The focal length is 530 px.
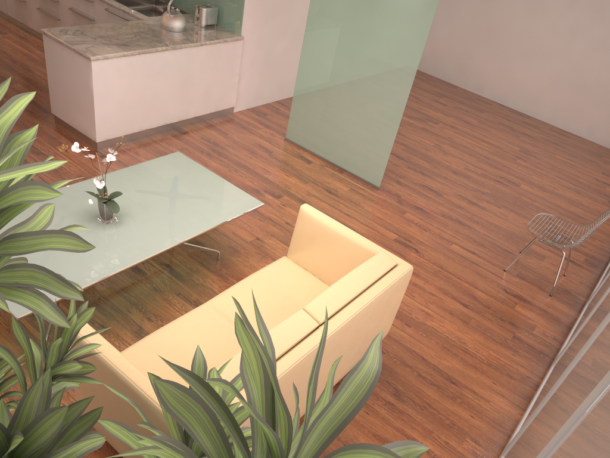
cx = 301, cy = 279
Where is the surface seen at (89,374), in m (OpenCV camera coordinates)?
(-0.97, 0.43, 2.39)

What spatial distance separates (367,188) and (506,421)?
292cm

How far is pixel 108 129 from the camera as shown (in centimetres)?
508

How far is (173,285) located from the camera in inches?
151

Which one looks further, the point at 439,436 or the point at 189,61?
the point at 189,61

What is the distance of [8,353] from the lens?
173 centimetres

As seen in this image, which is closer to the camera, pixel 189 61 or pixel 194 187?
pixel 194 187

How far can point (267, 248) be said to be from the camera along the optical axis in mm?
4417

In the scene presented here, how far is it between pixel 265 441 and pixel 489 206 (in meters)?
5.42

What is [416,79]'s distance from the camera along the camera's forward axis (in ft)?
29.3

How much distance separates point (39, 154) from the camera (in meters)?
4.87

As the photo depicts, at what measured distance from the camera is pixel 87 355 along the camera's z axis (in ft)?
5.76

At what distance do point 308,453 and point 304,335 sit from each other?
159 cm

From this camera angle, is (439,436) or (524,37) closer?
(439,436)

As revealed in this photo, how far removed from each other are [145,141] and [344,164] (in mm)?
2114

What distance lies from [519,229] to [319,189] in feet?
7.03

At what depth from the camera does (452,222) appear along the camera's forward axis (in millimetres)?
5350

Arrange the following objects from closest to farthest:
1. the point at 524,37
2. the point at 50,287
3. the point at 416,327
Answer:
the point at 50,287, the point at 416,327, the point at 524,37

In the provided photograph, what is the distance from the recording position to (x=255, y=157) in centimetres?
563

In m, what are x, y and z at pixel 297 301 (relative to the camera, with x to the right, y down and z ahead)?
(-0.02, 0.13, 3.33)

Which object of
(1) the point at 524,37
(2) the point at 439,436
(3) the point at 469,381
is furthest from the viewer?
(1) the point at 524,37

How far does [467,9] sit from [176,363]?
8178 millimetres

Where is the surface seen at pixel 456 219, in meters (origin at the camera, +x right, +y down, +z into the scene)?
(1.60, -0.62, 5.41)
